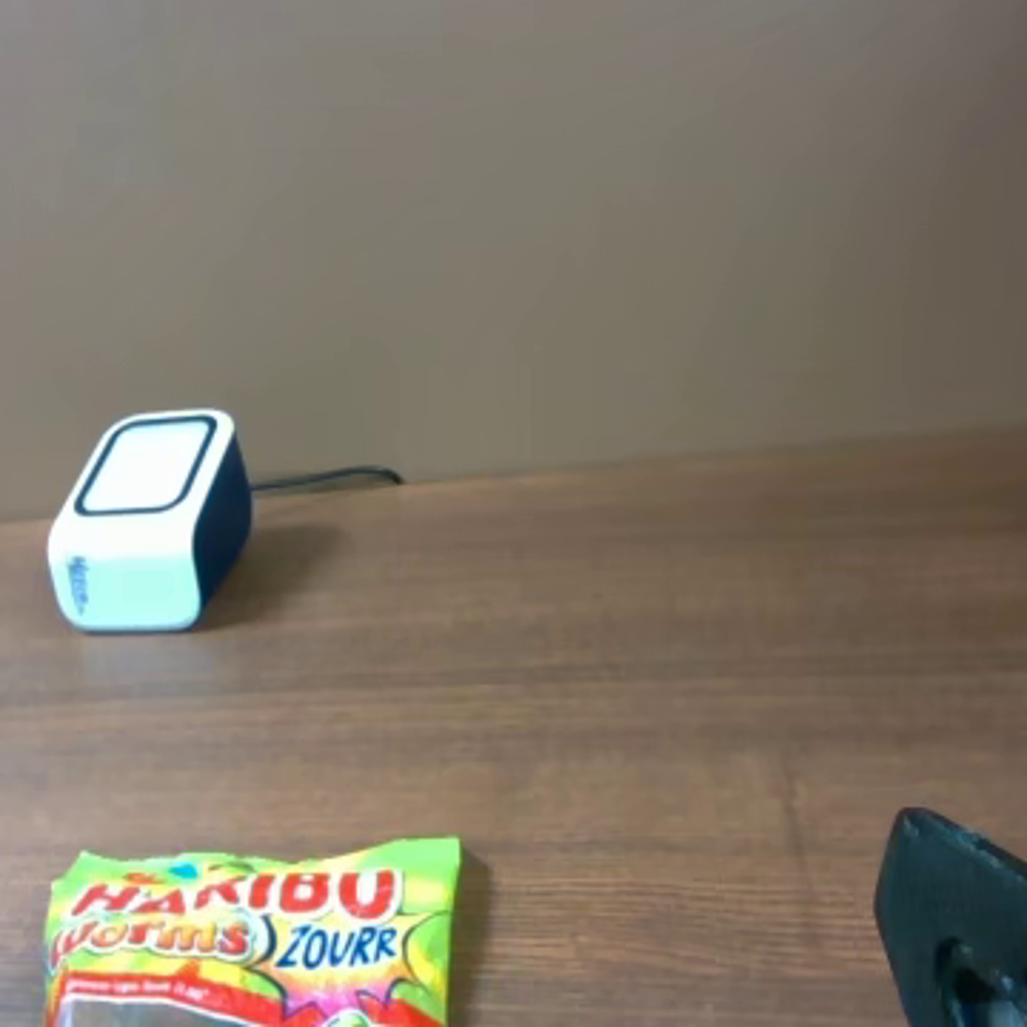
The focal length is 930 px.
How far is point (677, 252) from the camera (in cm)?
55.6
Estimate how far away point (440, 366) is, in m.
0.608
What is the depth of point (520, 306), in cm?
58.3
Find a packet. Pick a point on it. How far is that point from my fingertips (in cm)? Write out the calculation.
Where the fingertips would meet: pixel (431, 850), depth: about 9.5 cm
Packet: pixel (198, 937), depth: about 27.7 cm
Forward = object depth - fingertip depth = 27.7 - 9.5 = 18.2 cm
Right of the fingertips: about -7.1 cm
Down from the fingertips: about 9.4 cm
Total distance = sqrt(forward^2 + right^2 + down^2) = sqrt(18.2^2 + (-7.1)^2 + 9.4^2) = 21.7 cm
